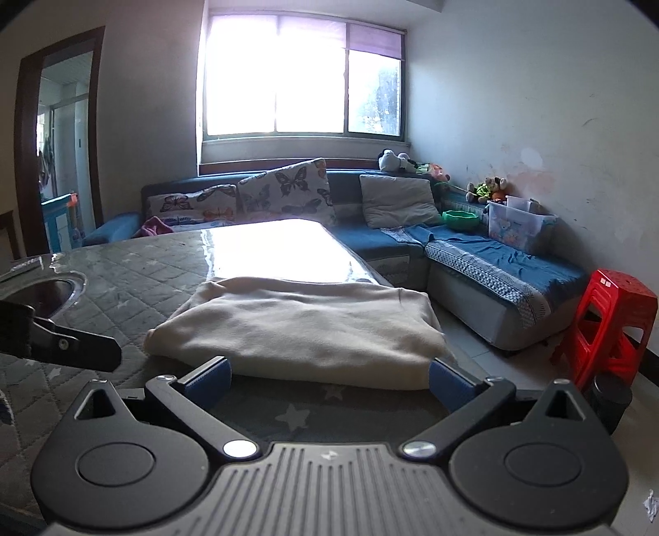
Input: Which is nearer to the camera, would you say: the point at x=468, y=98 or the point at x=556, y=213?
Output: The point at x=556, y=213.
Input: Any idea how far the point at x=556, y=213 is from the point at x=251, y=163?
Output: 2.25 meters.
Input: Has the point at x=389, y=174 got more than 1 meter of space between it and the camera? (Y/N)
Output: Y.
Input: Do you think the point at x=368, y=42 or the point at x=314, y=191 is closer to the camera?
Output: The point at x=314, y=191.
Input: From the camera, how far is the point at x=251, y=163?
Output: 2.24 meters.
